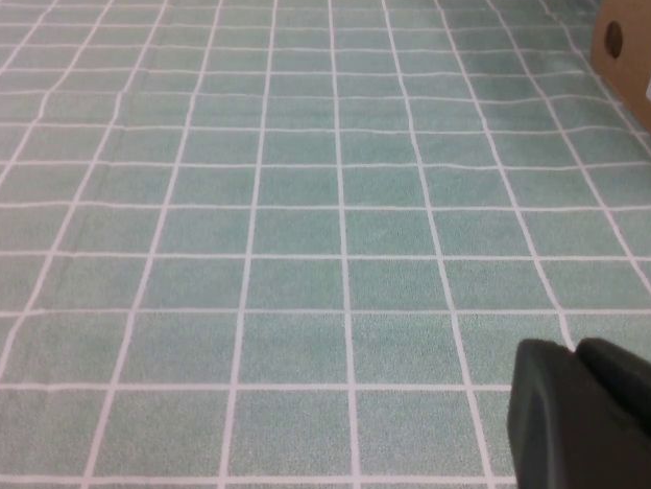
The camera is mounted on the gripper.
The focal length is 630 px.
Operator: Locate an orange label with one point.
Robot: Not in view
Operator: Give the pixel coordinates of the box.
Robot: (626, 51)
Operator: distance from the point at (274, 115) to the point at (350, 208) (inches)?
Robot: Approximately 4.2 inches
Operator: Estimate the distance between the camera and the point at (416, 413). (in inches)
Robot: Approximately 9.6 inches
